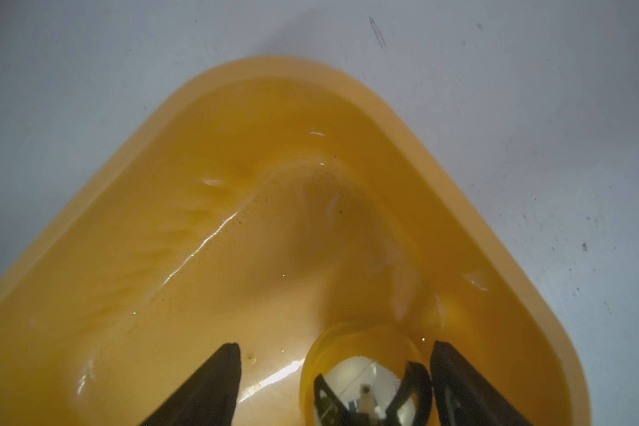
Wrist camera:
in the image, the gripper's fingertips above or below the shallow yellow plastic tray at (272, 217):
below
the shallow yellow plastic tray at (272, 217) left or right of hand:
left
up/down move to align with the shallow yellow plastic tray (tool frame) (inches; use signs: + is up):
1
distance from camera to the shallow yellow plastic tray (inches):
5
